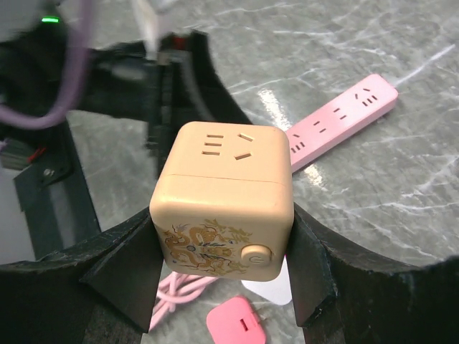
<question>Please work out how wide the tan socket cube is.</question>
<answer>It measures about 5.4 cm.</answer>
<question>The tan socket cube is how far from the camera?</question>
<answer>10.4 cm, roughly.</answer>
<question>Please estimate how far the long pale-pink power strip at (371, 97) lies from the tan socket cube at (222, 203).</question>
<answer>Best guess: 29.4 cm.</answer>
